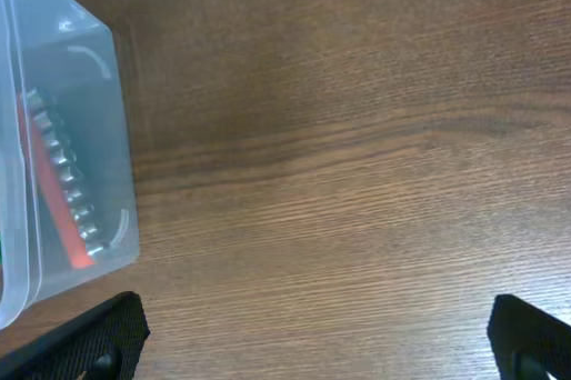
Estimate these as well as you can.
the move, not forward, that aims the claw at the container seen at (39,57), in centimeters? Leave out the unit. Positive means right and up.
[-19.6, 4.4]
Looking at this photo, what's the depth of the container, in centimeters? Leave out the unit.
25.4
